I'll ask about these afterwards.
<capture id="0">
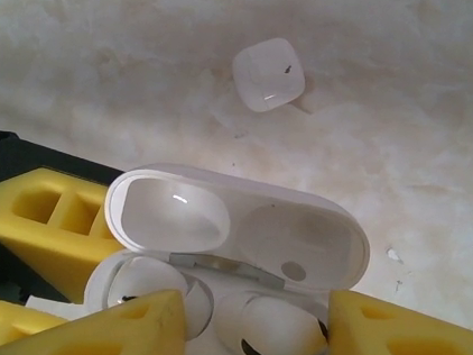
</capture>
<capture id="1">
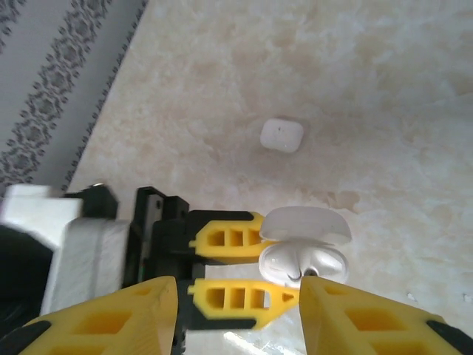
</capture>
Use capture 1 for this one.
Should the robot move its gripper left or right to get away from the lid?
Left.
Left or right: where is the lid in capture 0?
Left.
